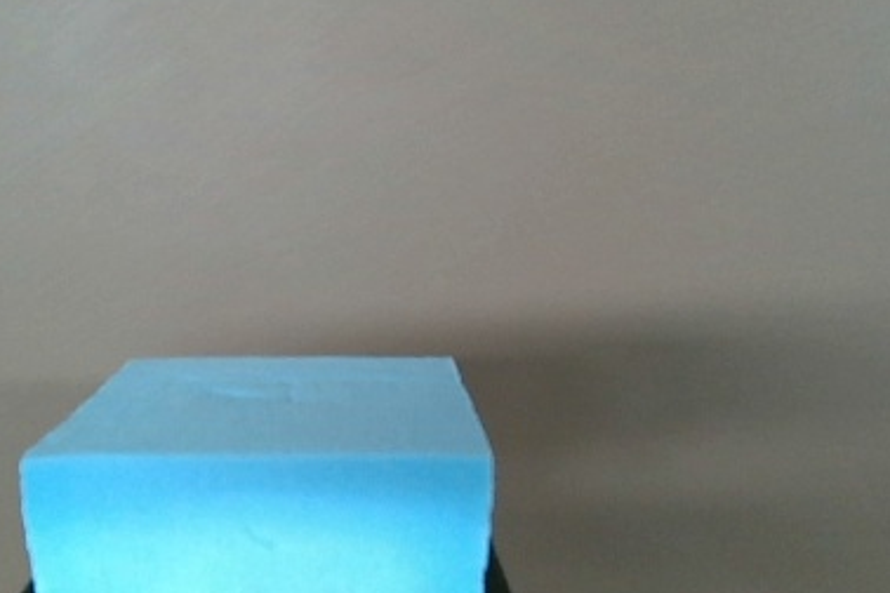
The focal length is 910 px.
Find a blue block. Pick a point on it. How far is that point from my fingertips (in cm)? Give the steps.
Where the fingertips would meet: pixel (285, 568), depth ≈ 16.4 cm
Blue block: pixel (257, 532), depth ≈ 11.3 cm
Ahead = object depth − fingertip depth = 11.3 − 16.4 = -5.1 cm
Right of the fingertips ≈ 0.0 cm
Down from the fingertips ≈ -2.3 cm
Straight-line distance = √(ahead² + right² + down²) = √((-5.1)² + 0.0² + (-2.3)²) = 5.6 cm
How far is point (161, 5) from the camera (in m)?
0.24
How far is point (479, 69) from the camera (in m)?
0.24
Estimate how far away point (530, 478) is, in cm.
24.6
